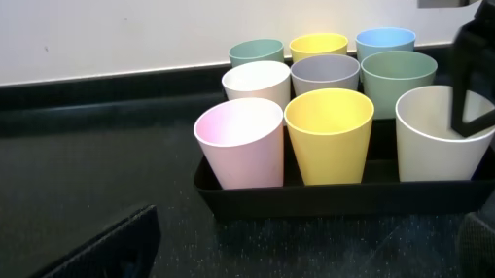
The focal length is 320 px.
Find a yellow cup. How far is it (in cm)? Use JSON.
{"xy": [328, 115], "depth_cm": 30.2}
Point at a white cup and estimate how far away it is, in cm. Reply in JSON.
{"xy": [440, 156], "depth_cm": 23.9}
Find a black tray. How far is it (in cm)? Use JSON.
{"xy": [381, 196], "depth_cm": 26.6}
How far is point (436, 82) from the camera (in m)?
0.457
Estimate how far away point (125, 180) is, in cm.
36.1
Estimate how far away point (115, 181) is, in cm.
36.1
